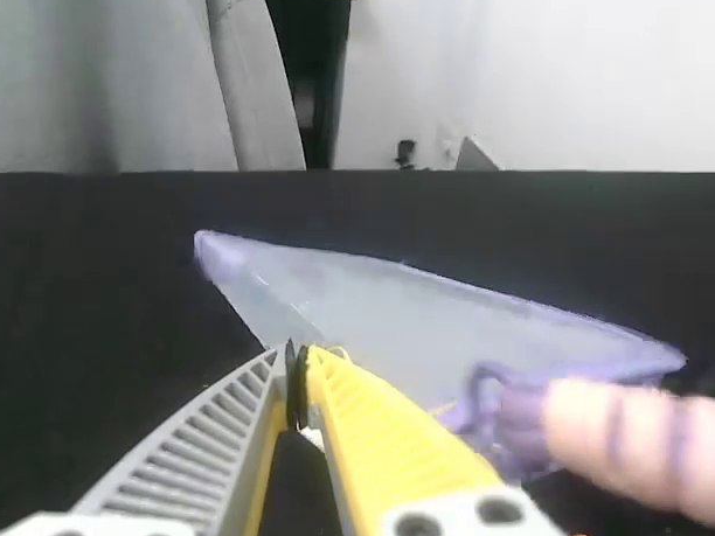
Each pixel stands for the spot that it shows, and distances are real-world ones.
Distance (the spot at pixel (438, 500), the spot at pixel (161, 115)):
493 mm.
distance camera to the spot at pixel (105, 380):
315 mm.
measured depth of the spot at pixel (161, 115):
495 mm.
Euclidean distance the spot at pixel (71, 481) to the spot at pixel (105, 380):
69 mm.
the spot at pixel (188, 347) distance from lens:
338 mm.
the spot at pixel (71, 481) camera depth:
258 mm.
the spot at pixel (102, 133) or the spot at pixel (115, 491) nearer camera:
The spot at pixel (115, 491).
